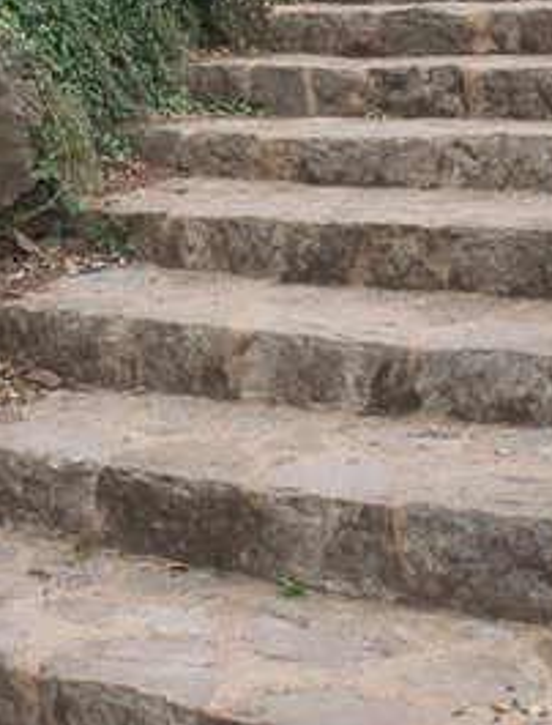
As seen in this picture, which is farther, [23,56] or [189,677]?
[23,56]

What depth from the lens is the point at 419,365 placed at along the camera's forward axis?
316cm

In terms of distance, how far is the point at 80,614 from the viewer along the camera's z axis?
2706 mm

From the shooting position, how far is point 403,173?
4164mm

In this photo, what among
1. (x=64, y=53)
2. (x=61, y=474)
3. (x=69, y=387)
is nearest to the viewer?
(x=61, y=474)

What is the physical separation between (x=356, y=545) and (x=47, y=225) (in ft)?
6.15

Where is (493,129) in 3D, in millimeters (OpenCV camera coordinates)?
(715, -762, 4123)

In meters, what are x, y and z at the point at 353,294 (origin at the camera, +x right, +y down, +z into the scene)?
(0.23, -0.20, 3.66)

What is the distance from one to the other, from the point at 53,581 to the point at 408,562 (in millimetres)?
832

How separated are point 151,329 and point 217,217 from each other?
59cm

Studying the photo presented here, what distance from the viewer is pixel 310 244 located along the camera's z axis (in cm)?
377

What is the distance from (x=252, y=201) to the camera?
4103 millimetres

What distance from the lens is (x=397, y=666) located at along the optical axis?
7.93ft

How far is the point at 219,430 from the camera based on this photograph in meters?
3.17

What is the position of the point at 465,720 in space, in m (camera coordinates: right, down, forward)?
(0.34, 0.64, 2.21)

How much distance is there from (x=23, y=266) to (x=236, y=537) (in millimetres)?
1478

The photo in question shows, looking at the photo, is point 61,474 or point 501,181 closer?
point 61,474

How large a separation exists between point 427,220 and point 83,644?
171cm

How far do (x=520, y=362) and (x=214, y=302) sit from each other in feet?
3.22

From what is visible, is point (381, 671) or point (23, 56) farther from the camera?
point (23, 56)

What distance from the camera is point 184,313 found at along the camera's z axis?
352 cm

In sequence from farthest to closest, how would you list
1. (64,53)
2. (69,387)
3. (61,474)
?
(64,53) → (69,387) → (61,474)

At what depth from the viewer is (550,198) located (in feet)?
12.7
